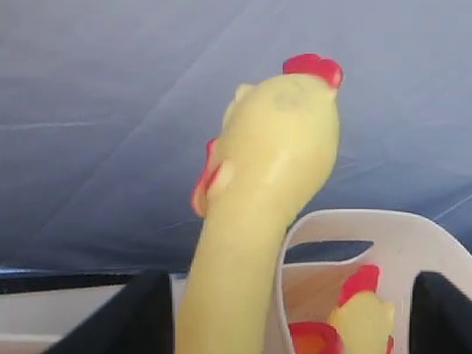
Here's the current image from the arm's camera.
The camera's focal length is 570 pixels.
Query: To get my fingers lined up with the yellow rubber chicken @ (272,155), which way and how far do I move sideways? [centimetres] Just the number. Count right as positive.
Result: -0.7
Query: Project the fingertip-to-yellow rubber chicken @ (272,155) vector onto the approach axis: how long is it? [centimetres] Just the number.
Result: 8.1
